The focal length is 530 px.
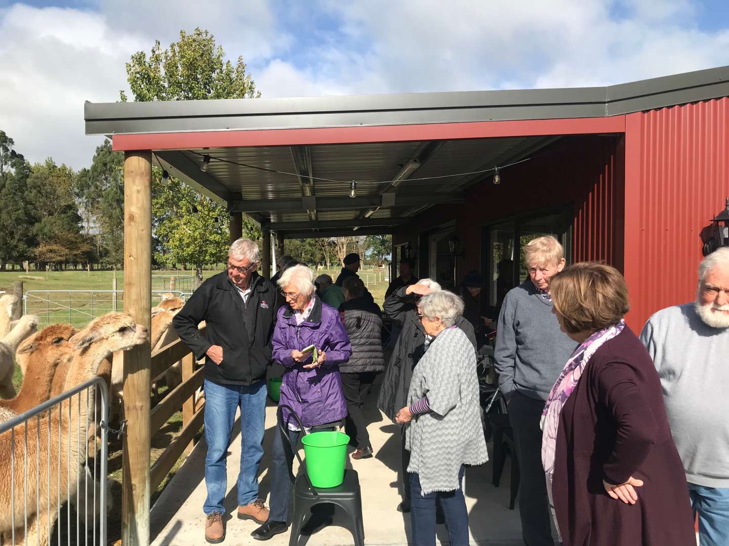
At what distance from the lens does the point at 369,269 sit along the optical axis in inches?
2229

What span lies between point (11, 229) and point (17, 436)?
61372mm

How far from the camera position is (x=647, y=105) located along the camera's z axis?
3877mm

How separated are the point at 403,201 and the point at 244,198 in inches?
102

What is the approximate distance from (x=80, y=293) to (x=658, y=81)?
1196 inches

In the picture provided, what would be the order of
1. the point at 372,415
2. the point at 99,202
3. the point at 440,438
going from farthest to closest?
the point at 99,202 → the point at 372,415 → the point at 440,438

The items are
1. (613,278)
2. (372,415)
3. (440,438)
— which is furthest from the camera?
(372,415)

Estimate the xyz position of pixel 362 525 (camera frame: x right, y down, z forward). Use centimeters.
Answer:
(-1, 161, 337)

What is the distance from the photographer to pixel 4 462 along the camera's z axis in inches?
116

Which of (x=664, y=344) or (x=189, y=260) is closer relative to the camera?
(x=664, y=344)

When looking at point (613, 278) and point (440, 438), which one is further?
point (440, 438)

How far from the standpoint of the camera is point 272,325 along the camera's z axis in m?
3.95

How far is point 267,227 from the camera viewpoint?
12188 mm

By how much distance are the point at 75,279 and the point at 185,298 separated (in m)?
30.2

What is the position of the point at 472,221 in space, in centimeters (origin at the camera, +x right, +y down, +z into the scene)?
(163, -79, 802)

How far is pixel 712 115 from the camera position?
3881 mm

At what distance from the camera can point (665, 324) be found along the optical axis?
235 centimetres

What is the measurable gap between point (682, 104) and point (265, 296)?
3.40 meters

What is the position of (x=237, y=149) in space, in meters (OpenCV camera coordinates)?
(-1.15, -1.11, 4.76)

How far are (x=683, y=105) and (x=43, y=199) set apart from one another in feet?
218

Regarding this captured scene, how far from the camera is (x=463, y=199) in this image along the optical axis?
815 centimetres

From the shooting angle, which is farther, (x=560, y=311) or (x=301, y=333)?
(x=301, y=333)

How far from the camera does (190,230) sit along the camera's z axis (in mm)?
17531
